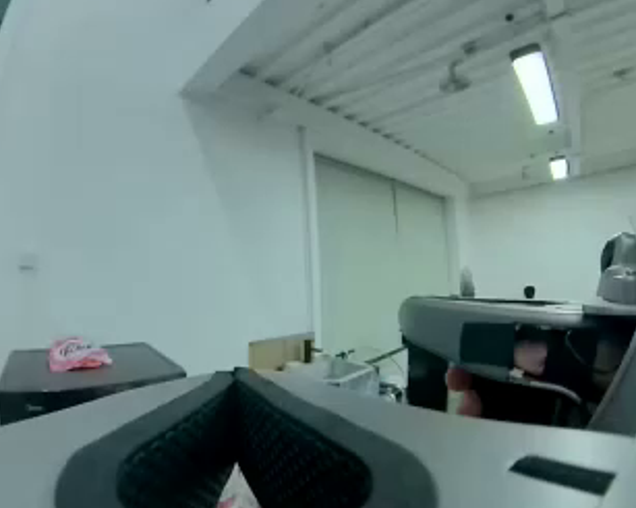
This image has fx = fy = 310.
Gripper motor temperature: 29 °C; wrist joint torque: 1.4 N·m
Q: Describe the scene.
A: A gripper with dark, textured inner pads is at the bottom of the view, in a white-walled room with a ribbed ceiling and bright lights. On the left, a crumpled pink and white item rests on a dark surface. On the right is a large grey and black piece of equipment or furniture, with a light bin and some clutter behind the gripper.
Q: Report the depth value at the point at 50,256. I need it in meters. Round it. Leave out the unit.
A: 1.2
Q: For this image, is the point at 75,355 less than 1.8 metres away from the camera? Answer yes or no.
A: yes
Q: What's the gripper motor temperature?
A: 29 °C
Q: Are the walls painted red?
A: No, they're white.
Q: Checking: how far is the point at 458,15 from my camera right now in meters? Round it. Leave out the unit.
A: 1.7
